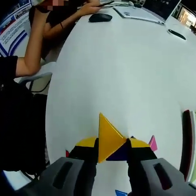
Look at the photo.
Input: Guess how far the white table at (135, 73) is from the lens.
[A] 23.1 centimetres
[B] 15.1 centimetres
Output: B
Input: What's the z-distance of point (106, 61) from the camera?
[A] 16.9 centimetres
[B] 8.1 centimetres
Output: A
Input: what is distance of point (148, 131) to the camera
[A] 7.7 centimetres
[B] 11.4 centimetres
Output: B
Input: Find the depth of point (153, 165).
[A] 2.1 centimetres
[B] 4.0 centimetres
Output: B
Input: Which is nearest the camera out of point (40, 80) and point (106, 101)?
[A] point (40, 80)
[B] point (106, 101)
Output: B
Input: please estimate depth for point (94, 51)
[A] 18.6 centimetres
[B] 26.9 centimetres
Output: A
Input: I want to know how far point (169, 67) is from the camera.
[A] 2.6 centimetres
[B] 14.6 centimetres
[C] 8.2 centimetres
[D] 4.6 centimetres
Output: B
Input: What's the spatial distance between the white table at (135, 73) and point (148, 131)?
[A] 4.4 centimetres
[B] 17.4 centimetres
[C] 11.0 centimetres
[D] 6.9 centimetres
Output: C
